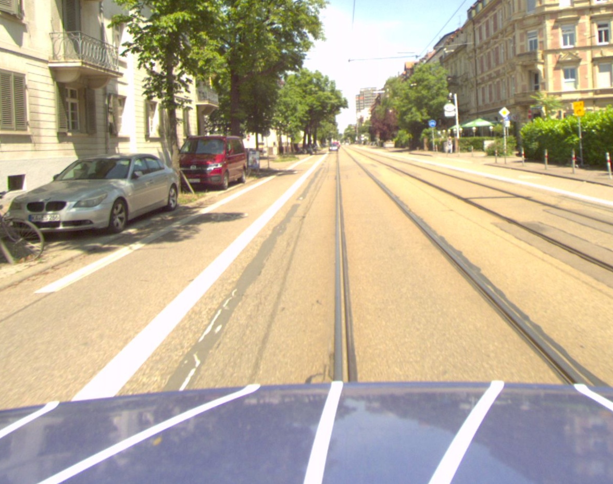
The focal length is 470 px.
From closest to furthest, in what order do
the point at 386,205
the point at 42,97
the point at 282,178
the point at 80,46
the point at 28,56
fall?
1. the point at 386,205
2. the point at 28,56
3. the point at 42,97
4. the point at 80,46
5. the point at 282,178

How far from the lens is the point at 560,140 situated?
21.7 metres

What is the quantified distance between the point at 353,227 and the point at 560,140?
686 inches

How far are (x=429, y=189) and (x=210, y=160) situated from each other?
7617mm

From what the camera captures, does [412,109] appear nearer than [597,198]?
No

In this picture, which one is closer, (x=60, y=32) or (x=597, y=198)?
(x=597, y=198)

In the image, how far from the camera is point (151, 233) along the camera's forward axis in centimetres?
1013

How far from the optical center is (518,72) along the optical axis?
131 feet

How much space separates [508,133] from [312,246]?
130 ft

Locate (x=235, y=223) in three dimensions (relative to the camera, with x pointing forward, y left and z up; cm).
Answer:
(1056, 153, 45)

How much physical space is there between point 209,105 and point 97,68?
15.5 metres

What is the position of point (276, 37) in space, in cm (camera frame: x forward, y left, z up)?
(2431, 168, 1105)

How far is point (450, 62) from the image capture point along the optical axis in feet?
213

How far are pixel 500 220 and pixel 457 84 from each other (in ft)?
191

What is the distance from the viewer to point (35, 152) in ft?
48.8

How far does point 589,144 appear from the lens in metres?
19.2

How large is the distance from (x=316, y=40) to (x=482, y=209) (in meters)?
15.9

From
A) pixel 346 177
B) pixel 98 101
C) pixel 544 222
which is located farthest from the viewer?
pixel 346 177

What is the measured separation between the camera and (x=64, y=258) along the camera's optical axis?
8019 millimetres

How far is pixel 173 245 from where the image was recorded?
8.58 metres

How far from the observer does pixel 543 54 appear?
37591 millimetres

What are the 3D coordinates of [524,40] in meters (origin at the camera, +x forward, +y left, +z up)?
(38.81, -19.62, 17.88)

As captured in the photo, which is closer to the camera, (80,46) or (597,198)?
(597,198)
